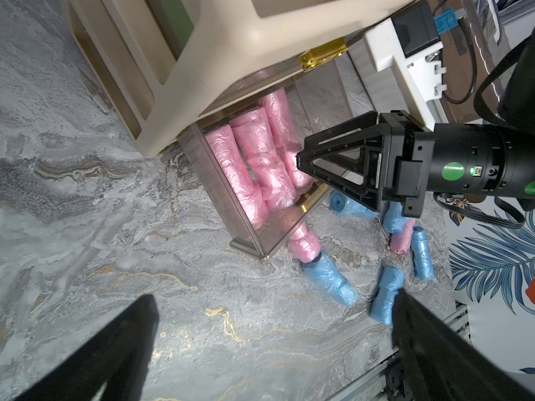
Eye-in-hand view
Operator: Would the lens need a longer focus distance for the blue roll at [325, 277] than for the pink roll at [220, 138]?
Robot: Yes
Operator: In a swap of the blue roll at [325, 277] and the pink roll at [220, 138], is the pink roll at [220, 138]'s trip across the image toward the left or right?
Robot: Right
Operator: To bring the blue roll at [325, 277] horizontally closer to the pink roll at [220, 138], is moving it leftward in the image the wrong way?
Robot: No
